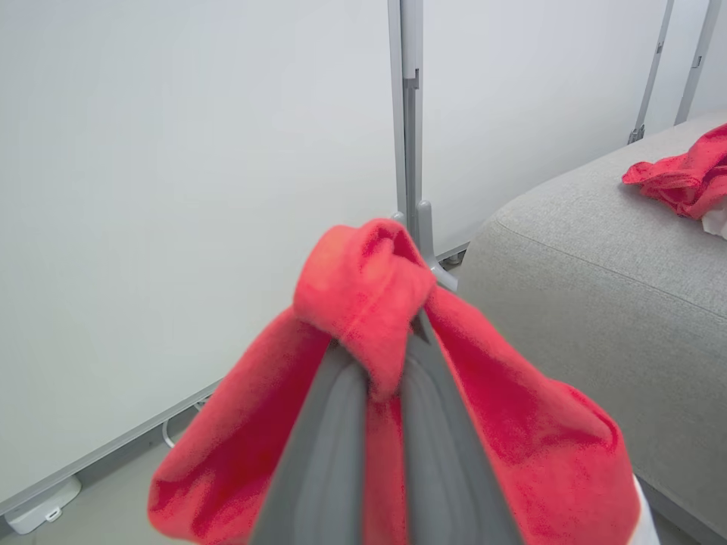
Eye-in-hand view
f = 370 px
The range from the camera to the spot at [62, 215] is 17.4 inches.
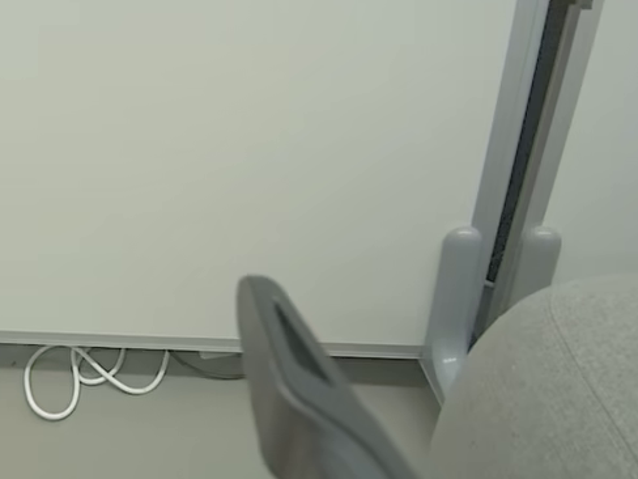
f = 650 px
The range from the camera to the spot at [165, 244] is 29.5 inches.
